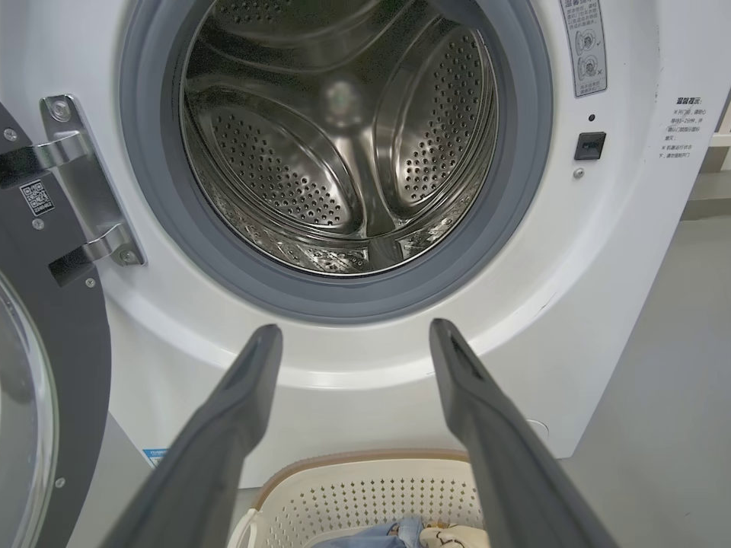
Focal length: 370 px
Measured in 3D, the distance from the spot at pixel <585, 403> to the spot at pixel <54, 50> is 604 mm.
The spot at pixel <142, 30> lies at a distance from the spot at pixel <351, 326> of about 292 mm.
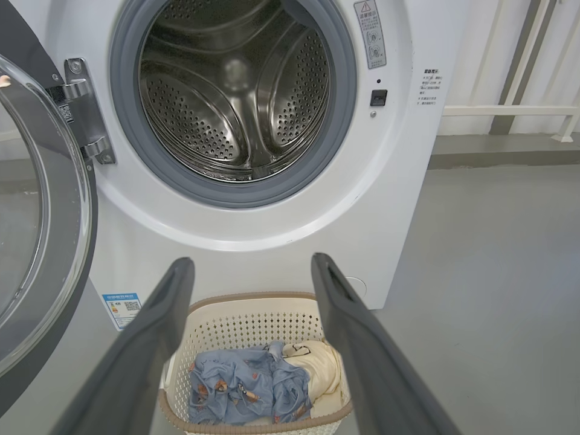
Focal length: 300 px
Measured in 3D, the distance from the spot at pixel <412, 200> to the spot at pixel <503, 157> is 1209 mm.
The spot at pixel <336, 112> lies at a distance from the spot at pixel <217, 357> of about 413 mm.
